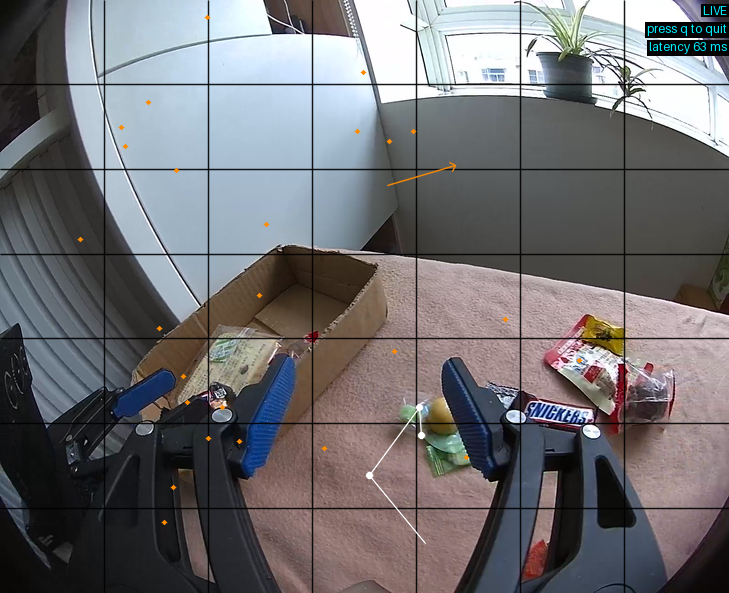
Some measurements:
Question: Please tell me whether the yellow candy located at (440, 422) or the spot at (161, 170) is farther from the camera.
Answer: The spot at (161, 170).

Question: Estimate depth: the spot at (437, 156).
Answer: Approx. 652 millimetres.

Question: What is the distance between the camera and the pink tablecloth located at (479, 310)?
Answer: Approx. 272 millimetres.

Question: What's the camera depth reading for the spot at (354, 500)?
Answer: Approx. 157 millimetres.

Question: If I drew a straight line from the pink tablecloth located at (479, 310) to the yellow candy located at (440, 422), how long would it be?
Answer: Approx. 132 millimetres.

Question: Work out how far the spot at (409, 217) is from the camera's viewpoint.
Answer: Approx. 815 millimetres.

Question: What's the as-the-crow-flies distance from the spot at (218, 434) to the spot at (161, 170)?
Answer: Approx. 332 millimetres.

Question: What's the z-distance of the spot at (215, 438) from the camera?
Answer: Approx. 62 millimetres.

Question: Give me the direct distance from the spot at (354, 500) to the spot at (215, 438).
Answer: Approx. 149 millimetres.

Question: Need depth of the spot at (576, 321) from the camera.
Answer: Approx. 225 millimetres.

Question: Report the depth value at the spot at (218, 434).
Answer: Approx. 63 millimetres.

